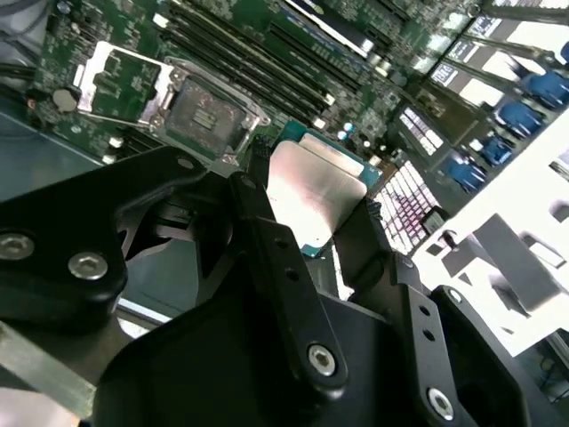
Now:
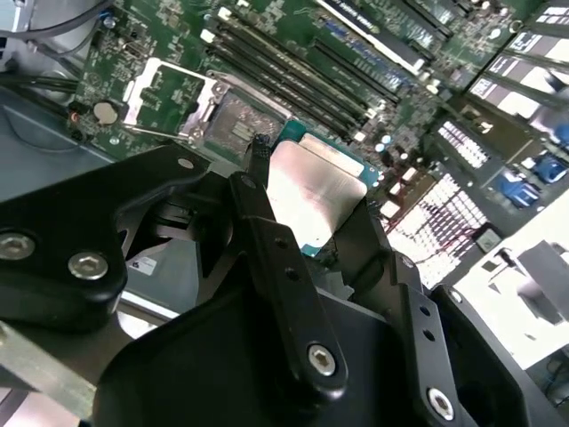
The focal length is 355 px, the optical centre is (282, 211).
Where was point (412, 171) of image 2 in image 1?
[376, 159]
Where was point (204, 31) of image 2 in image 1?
[157, 16]
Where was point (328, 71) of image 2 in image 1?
[286, 57]
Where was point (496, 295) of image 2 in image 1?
[468, 287]
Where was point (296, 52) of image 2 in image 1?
[253, 38]
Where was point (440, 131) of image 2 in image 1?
[401, 118]
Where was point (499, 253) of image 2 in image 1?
[443, 236]
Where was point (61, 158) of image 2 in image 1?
[18, 146]
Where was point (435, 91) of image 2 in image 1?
[385, 73]
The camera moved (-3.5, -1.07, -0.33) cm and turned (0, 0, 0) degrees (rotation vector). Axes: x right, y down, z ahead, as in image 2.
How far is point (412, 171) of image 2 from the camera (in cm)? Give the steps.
In image 1: (376, 159)
Lens distortion: small
Corrected for the turn = (376, 159) rotated by (0, 0, 0) degrees = (376, 159)
Parallax in x = 376 - 412 = -36 px
Pixels from centre = 376 - 282 = 94 px
Depth = (focal length * move right - pixels from centre * move ahead) / parallax = (355 * (-3.5) - 94 * (-0.33)) / (-36) = (-1242.5 - (-31.02)) / (-36) = -1211.48 / (-36) = 33.7 cm
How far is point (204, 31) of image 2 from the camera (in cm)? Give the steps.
In image 1: (157, 16)
Lens distortion: small
Corrected for the turn = (157, 16) rotated by (0, 0, 0) degrees = (157, 16)
Parallax in x = 157 - 204 = -47 px
Pixels from centre = 157 - 282 = -125 px
Depth = (focal length * move right - pixels from centre * move ahead) / parallax = (355 * (-3.5) - (-125) * (-0.33)) / (-47) = (-1242.5 - 41.25) / (-47) = -1283.75 / (-47) = 27.3 cm
